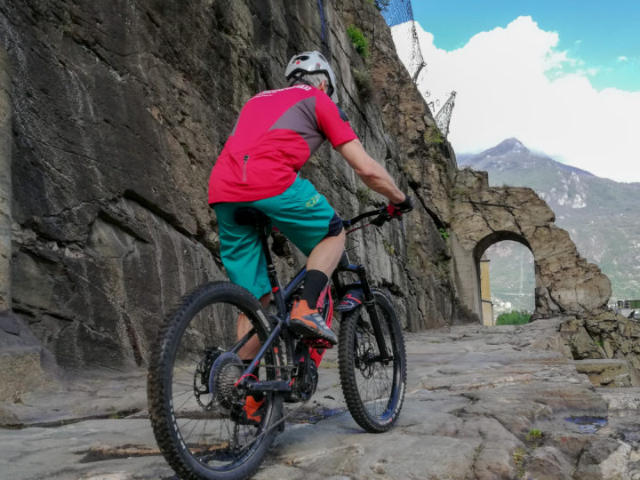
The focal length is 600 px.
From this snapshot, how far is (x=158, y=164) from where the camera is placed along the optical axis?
6757mm

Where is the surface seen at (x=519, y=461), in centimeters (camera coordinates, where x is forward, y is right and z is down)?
(252, 82, 92)

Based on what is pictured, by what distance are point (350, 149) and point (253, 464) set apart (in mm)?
1417

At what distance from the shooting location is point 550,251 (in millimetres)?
23708

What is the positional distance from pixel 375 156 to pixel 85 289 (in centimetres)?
1228

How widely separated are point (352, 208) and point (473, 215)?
1194cm

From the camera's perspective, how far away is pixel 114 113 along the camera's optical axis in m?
6.18

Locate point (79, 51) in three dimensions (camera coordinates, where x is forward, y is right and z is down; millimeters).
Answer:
(5929, -2412, -1893)

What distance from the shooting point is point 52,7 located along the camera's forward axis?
18.8 ft

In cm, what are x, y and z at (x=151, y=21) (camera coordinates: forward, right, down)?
(714, -202, -260)

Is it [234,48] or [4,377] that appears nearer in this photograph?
[4,377]

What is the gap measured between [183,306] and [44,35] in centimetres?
465

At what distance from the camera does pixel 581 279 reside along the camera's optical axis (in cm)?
2292

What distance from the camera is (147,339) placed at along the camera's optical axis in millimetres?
5911

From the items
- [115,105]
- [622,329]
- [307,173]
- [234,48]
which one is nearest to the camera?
[115,105]

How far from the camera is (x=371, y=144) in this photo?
16556 mm

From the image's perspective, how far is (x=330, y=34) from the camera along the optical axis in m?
14.3

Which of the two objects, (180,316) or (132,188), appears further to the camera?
(132,188)

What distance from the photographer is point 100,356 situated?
5350mm

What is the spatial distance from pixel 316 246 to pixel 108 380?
125 inches

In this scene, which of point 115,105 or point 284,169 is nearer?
point 284,169

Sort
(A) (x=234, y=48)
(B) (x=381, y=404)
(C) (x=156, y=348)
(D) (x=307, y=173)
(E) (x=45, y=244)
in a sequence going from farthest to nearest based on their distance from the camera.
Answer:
(D) (x=307, y=173), (A) (x=234, y=48), (E) (x=45, y=244), (B) (x=381, y=404), (C) (x=156, y=348)

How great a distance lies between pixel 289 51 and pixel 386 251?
636 centimetres
